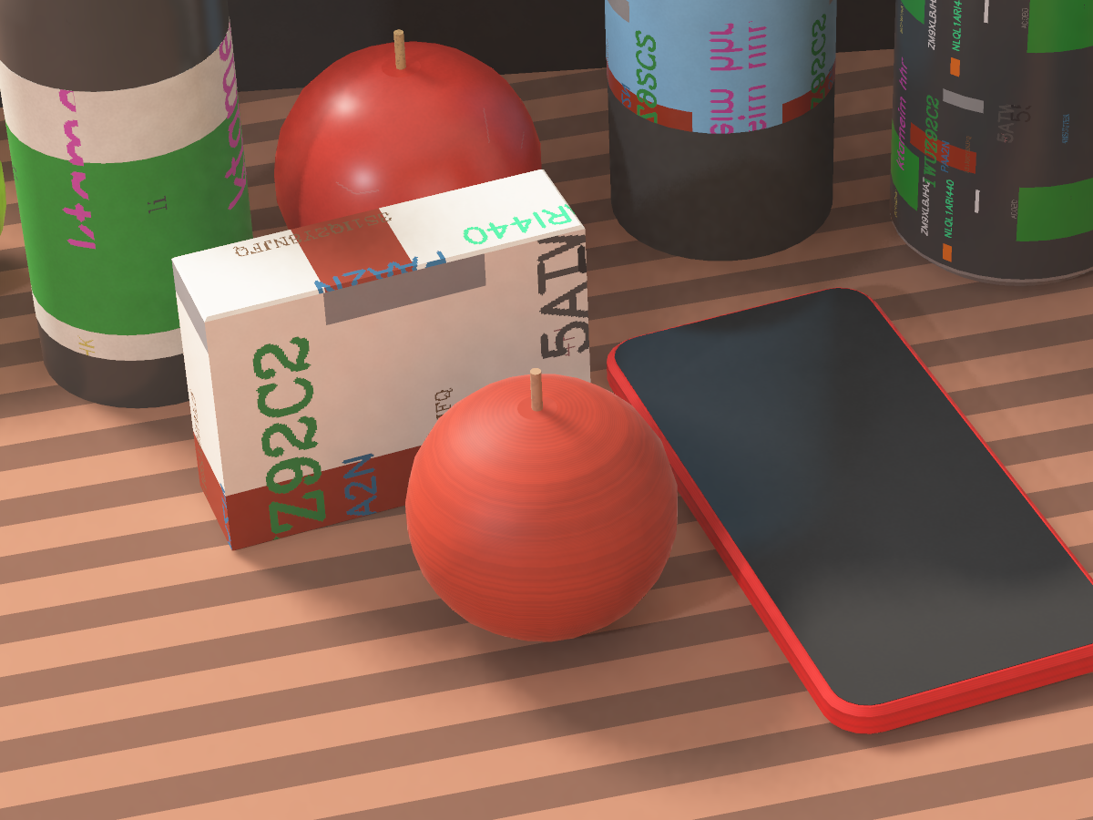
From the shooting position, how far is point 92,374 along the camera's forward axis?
0.854 metres

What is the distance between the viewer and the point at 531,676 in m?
0.773

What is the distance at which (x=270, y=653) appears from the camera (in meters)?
0.782

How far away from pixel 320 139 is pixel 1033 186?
0.591 ft

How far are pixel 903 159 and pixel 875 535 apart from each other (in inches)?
5.12

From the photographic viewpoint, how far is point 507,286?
795 millimetres

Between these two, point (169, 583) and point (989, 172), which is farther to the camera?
point (989, 172)

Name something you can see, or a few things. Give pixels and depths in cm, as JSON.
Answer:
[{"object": "box", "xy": [369, 344], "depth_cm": 79.0}]

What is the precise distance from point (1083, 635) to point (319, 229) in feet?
0.653

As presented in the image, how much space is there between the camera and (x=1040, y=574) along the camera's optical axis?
78.2 centimetres

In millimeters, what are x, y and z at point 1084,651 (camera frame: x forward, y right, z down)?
(761, 120, 54)

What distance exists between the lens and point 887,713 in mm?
749

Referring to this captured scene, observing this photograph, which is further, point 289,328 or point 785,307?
point 785,307

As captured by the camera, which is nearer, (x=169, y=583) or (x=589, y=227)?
(x=169, y=583)

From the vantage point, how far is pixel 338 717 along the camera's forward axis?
0.764 meters

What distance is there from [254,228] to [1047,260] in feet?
0.696

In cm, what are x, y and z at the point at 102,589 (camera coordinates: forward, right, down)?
(80.2, -10.4, 4.2)

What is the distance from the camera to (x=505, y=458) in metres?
0.749
